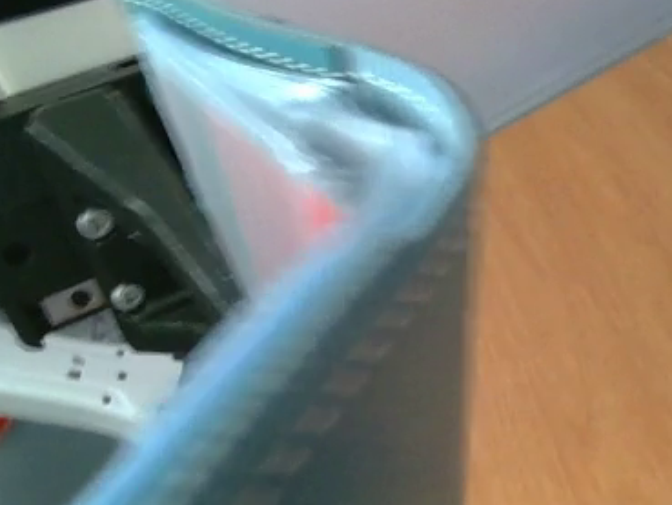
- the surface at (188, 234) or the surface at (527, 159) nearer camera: The surface at (188, 234)
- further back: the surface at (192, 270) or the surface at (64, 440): The surface at (64, 440)
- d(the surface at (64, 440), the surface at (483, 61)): 0.578m
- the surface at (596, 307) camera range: 0.518m
